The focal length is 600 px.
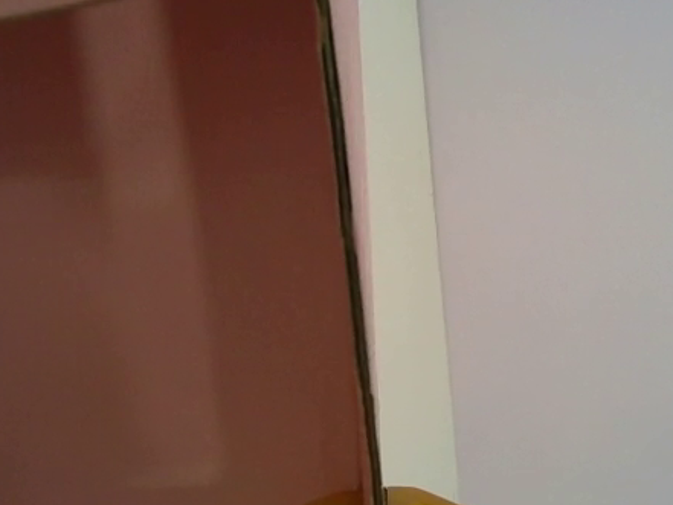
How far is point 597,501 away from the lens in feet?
1.428

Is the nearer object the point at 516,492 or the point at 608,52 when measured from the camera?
the point at 608,52

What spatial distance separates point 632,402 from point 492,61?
266mm

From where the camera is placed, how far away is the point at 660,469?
410 mm

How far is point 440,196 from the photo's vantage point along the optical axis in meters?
0.457

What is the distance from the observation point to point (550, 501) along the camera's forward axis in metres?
0.454

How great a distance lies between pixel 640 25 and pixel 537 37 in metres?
0.064

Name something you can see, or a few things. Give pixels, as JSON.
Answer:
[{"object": "paper box", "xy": [110, 312]}]

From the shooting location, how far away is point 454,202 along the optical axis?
0.454 m

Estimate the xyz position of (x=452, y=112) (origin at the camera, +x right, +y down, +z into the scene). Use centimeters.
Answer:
(8.6, -10.3, 44.5)

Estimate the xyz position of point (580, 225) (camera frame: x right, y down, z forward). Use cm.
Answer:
(17.3, -1.9, 41.5)

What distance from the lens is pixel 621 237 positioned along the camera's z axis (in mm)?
402

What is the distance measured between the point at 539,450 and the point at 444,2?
34.6 cm

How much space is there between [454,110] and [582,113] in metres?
0.091

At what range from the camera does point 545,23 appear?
0.406 metres

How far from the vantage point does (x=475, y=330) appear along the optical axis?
46.2 centimetres

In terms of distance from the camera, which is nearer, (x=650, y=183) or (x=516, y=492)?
(x=650, y=183)
